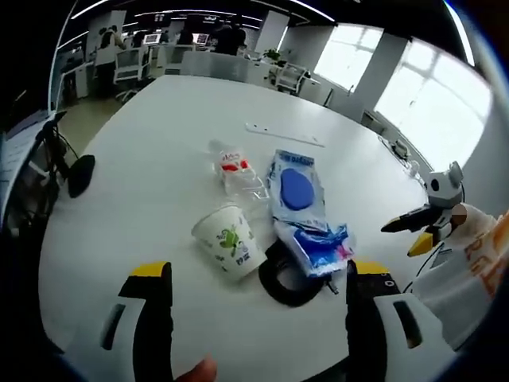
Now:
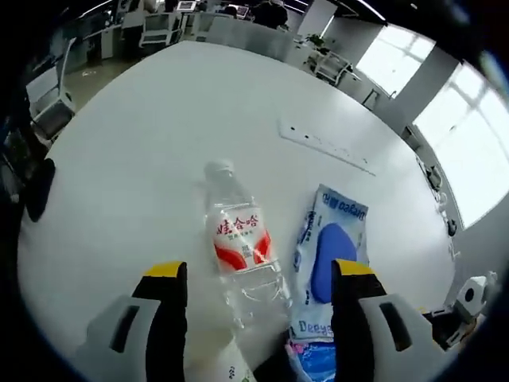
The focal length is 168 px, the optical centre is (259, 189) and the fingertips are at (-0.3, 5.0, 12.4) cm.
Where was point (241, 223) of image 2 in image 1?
[232, 155]
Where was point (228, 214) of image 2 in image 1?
[226, 153]
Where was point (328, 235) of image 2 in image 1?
[288, 174]
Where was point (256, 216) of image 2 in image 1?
[238, 153]
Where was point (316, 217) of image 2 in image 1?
[277, 165]
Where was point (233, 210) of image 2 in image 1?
[228, 152]
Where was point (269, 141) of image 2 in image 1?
[237, 134]
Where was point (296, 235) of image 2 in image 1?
[266, 176]
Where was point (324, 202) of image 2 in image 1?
[280, 158]
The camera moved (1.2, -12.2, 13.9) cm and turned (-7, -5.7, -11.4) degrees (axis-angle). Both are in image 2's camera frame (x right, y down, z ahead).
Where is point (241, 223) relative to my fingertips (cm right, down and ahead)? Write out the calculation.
Match in image 1: (232, 155)
Lens distortion: small
Without the rotation = (232, 155) rotated by (7, 5.7, 11.4) degrees = (258, 130)
Disparity in y = 130 - 223 = -93 px
Pixels from centre = 130 - 189 = -59 px
Depth = (focal length × move down - pixels from centre × move ahead) / disparity = (168 × (-12.2) - (-59) × 13.9) / (-93) = (-2049.6 - (-820.1)) / (-93) = -1229.5 / (-93) = 13.2 cm
Right of the camera = (x - centre x) × depth / focal length = (241 - 259) × 13.2 / 168 = -1.4 cm
Down from the camera = (y - centre y) × depth / focal length = (223 - 189) × 13.2 / 168 = 2.7 cm
From the fingertips = (right, down, depth) - fingertips = (-1.4, 2.7, 13.2) - (-0.3, 5.0, 12.4) = (-1.1, -2.3, 0.8) cm
Would the fingertips close on that exact spot? no
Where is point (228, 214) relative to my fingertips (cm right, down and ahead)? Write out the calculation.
Match in image 1: (226, 153)
Lens distortion: small
Without the rotation = (226, 153) rotated by (7, 5.7, 11.4) degrees = (252, 127)
Disparity in y = 127 - 214 = -87 px
Pixels from centre = 127 - 189 = -62 px
Depth = (focal length × move down - pixels from centre × move ahead) / disparity = (168 × (-12.2) - (-62) × 13.9) / (-87) = (-2049.6 - (-861.8)) / (-87) = -1187.8 / (-87) = 13.7 cm
Right of the camera = (x - centre x) × depth / focal length = (228 - 259) × 13.7 / 168 = -2.5 cm
Down from the camera = (y - centre y) × depth / focal length = (214 - 189) × 13.7 / 168 = 2.0 cm
From the fingertips = (right, down, depth) - fingertips = (-2.5, 2.0, 13.7) - (-0.3, 5.0, 12.4) = (-2.2, -3.0, 1.3) cm
Would the fingertips close on that exact spot? no
